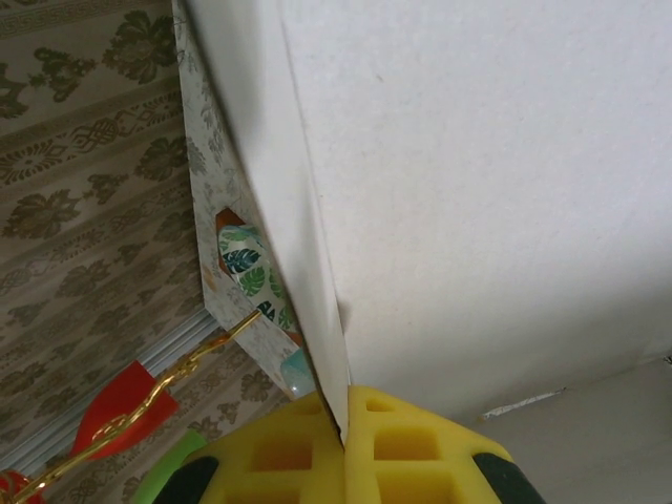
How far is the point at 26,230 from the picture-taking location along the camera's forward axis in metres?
0.404

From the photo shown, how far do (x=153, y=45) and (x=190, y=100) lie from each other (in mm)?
55

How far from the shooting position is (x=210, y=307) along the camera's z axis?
2.670 ft

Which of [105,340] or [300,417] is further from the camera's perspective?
[105,340]

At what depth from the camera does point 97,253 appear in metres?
0.508

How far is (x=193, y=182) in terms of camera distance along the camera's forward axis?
513 millimetres

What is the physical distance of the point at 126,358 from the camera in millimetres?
782

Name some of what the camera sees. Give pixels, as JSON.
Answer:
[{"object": "paper box", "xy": [473, 189]}]

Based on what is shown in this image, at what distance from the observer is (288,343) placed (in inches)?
24.21

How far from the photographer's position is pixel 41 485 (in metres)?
0.353

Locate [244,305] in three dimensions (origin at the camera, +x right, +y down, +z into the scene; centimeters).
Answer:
(-15.1, 8.5, 65.2)

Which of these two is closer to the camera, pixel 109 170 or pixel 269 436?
pixel 269 436

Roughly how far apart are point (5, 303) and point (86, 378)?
0.318 meters

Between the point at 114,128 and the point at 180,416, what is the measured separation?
614mm

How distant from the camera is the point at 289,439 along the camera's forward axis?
7.1 cm

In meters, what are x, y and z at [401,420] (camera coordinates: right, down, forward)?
(0.011, 0.030, 0.073)

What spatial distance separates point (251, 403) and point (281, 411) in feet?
2.759
